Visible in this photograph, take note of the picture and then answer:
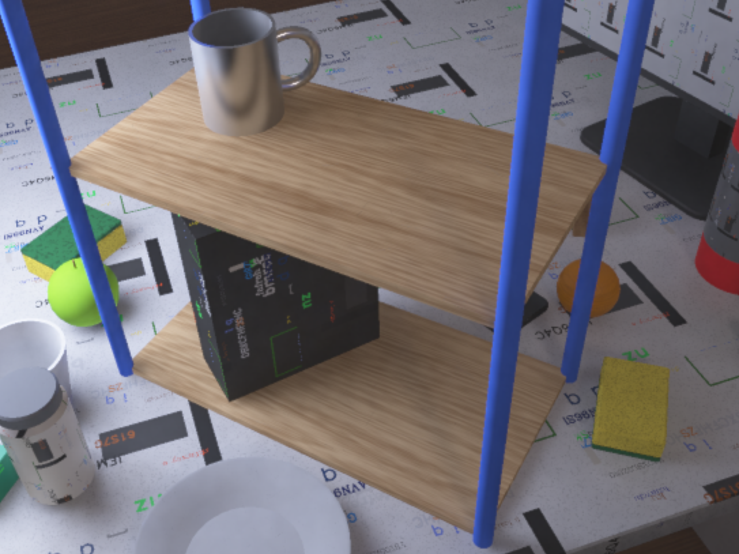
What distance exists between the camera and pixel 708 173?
1.05 meters

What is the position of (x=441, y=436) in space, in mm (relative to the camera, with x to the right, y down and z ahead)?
(64, 142, 777)

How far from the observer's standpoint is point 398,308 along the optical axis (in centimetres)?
89.8

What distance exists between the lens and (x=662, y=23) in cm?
104.1

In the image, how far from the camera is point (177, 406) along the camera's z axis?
0.82 meters

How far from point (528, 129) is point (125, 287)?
0.62m

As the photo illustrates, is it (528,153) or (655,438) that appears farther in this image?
(655,438)

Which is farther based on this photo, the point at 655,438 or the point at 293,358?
the point at 293,358

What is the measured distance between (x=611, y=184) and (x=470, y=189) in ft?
0.38

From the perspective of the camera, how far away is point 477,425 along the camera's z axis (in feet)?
2.58

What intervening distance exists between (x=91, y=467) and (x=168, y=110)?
1.047ft

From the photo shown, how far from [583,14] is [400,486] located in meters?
0.71

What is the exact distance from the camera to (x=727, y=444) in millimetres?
776

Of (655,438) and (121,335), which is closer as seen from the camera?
(655,438)

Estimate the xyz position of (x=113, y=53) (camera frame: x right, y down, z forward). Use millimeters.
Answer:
(-404, -352, 1348)

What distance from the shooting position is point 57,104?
124.0 cm

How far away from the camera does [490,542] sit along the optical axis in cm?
70.1
